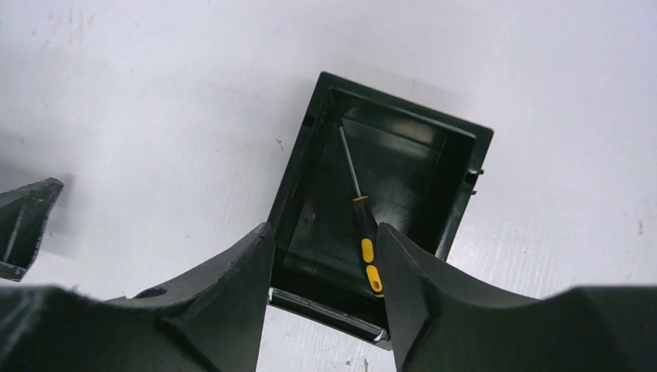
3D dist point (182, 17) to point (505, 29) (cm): 28.9
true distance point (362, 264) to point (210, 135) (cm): 17.8
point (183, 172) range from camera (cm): 30.5
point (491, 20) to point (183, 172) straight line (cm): 30.5
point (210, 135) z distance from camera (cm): 30.3
